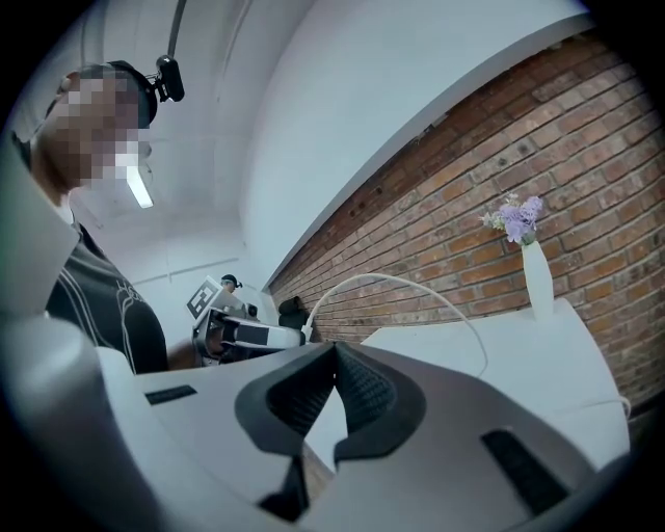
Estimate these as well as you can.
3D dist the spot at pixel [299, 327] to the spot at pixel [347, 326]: 0.58 m
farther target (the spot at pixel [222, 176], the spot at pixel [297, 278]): the spot at pixel [222, 176]
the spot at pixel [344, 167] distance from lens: 0.60 m
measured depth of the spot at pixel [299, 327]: 1.44 m
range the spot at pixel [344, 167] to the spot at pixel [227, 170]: 2.30 m
